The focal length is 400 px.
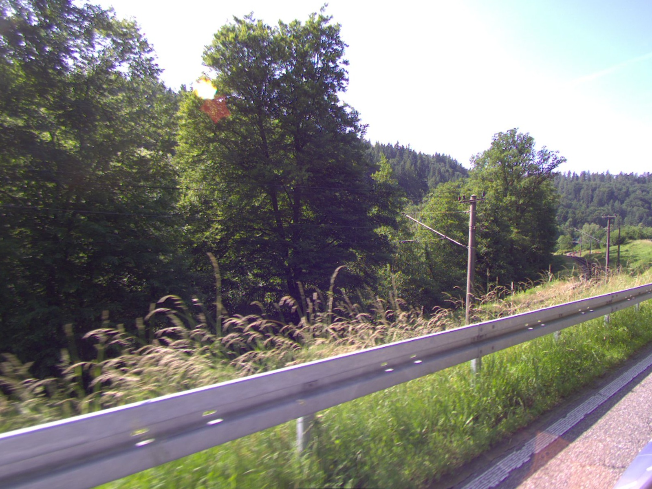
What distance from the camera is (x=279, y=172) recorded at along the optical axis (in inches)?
1026

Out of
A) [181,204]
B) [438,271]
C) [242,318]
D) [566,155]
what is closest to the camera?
[242,318]

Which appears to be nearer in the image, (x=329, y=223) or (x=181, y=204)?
(x=181, y=204)

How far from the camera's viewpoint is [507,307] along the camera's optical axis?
3739 centimetres

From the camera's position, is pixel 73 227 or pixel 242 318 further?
pixel 242 318

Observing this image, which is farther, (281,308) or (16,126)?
(281,308)

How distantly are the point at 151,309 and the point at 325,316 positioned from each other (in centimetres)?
1174

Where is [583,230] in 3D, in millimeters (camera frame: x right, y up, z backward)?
(30019, 1594, -46165)

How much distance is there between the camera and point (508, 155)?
75508mm

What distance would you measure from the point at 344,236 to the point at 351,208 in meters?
2.42

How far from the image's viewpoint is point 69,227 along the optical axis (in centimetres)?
1824

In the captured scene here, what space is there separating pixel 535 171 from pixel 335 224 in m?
59.6

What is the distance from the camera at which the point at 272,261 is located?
29.0 meters

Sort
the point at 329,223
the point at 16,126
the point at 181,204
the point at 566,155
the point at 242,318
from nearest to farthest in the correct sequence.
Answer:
1. the point at 16,126
2. the point at 242,318
3. the point at 181,204
4. the point at 329,223
5. the point at 566,155

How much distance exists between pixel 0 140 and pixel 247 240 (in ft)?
45.4

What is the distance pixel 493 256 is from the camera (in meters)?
68.1

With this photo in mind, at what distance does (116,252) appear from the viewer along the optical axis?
19.0 meters

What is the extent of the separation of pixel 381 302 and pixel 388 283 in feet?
9.82

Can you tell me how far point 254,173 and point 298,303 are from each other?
917cm

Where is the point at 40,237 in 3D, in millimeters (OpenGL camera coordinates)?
(-12113, 275, -17565)

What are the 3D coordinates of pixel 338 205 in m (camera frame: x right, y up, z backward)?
(1.12, 3.18, -34.67)

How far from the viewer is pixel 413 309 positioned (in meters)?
42.4

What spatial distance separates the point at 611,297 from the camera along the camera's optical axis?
6083 mm
